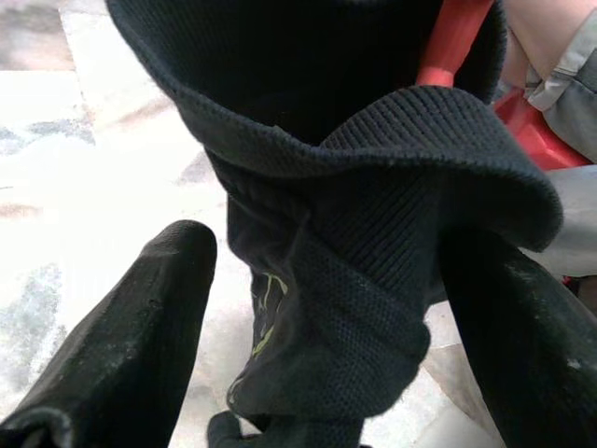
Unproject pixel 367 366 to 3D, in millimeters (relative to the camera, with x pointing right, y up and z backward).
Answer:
(11, -24, -65)

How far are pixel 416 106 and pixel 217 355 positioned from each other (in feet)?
2.351

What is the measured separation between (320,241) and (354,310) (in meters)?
0.014

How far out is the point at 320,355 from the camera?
66 mm

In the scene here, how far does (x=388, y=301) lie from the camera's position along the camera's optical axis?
66 millimetres

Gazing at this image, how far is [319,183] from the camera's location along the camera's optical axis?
2.65 inches

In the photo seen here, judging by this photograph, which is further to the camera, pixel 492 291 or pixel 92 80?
pixel 92 80

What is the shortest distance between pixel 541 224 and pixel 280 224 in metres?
0.055

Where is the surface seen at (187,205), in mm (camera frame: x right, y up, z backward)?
(-258, 44, -832)

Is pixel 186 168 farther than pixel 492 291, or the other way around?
pixel 186 168

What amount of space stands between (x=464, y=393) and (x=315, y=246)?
84.1 centimetres

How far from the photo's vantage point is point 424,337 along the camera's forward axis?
0.237 feet

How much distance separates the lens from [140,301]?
0.208 ft

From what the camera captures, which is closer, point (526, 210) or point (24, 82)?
point (526, 210)

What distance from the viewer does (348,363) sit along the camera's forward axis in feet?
0.210

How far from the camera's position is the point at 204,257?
9.4 cm

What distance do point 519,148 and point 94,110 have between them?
39.78 inches

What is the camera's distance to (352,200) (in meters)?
0.066

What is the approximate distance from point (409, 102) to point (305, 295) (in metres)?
0.039

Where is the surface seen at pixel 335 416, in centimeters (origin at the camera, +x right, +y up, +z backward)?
(0.5, -3.2, -6.3)

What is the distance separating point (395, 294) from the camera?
6.7 centimetres
